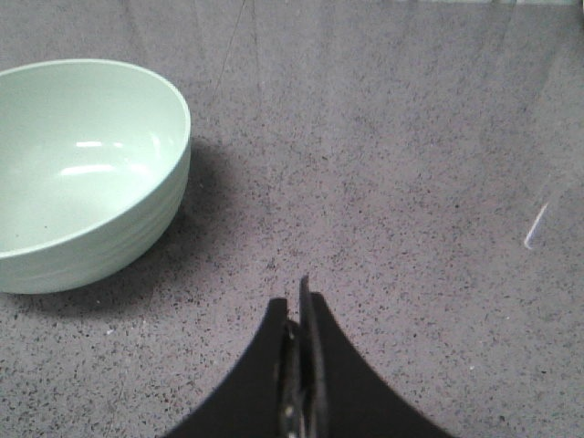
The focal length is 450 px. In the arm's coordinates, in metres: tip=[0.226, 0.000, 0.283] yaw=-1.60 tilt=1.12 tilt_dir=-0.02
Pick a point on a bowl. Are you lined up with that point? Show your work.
Bowl: at (96, 130)
Going straight down, the gripper lands: below the image
Offset right in the image ≈ -0.171 m
Offset up in the image ≈ 0.257 m
Image right, in the arm's axes = (cos(yaw), sin(yaw)) = (cos(-1.60), sin(-1.60)) = (-0.029, -1.000)
Image up, in the arm's axes = (-sin(yaw), cos(yaw)) = (1.000, -0.029)
Move = offset right * image right + offset up * image up = -0.171 * (-0.029, -1.000) + 0.257 * (1.000, -0.029) = (0.262, 0.164) m
Target = tip + move = (0.226, 0.000) + (0.262, 0.164) = (0.488, 0.164) m
Length of the move = sqrt(0.262^2 + 0.164^2) = 0.309 m
Lined up (within 0.02 m)? 0.309 >= 0.02, so no
